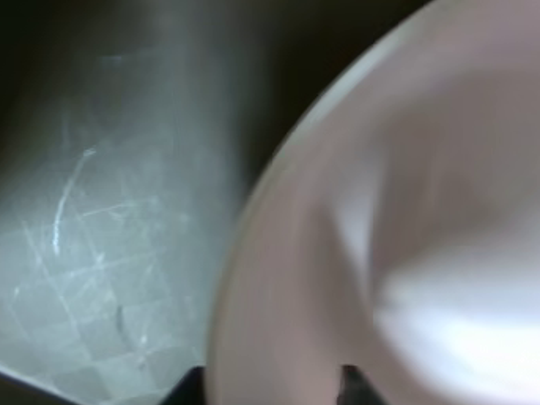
What's the distance between the small white bowl seen at <525, 227> and point <118, 147>? I need it in m. Return JSON. Answer: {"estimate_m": 0.085}
What's the depth of the small white bowl seen at <525, 227> in this frame? I need it in m. Return JSON. Answer: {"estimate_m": 0.103}
what depth is point <225, 82> at
I need it in m. Return JSON. Answer: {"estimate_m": 0.102}
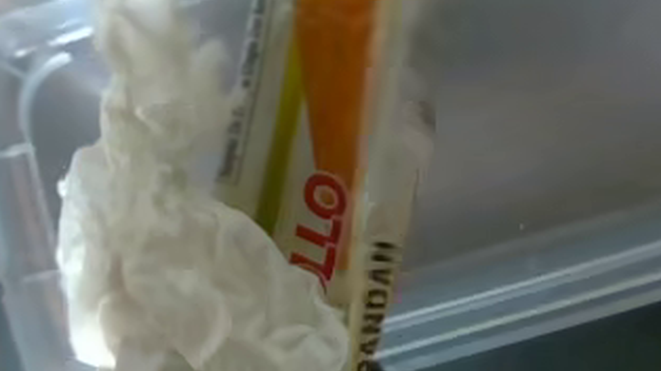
What's the distance between the greenish-orange wrapper seen at <325, 114> and point <135, 298>? I need it in m. Return JSON. Answer: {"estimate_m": 0.040}
What's the depth of point <558, 22> in this frame? I need it in m. Return JSON. Answer: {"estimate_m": 0.250}
what depth is point <308, 36> at
I need it in m. Return JSON. Answer: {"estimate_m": 0.113}
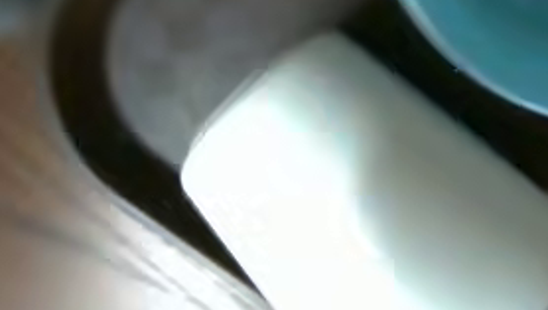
What's the distance between point <170, 62> and point <123, 208>? I need it in m. Return JSON. Answer: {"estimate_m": 0.048}
What's the depth of point <215, 301> in this frame? I need it in m. Return JSON. Answer: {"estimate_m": 0.231}
what depth is point <198, 277> at
I need it in m. Return JSON. Answer: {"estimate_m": 0.230}
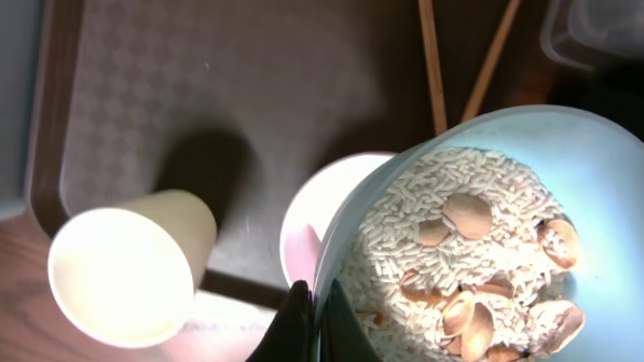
What's the distance between the small white bowl seen at <317, 223> and the light blue bowl seen at <606, 206>? I need it in m. Return JSON. Answer: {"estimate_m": 0.156}
What's the depth of point <46, 251> in this frame? I need it in m. Return JSON. Answer: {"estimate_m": 0.265}
what depth is the small white bowl seen at <317, 223> at
I need it in m. Return JSON. Answer: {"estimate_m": 0.240}
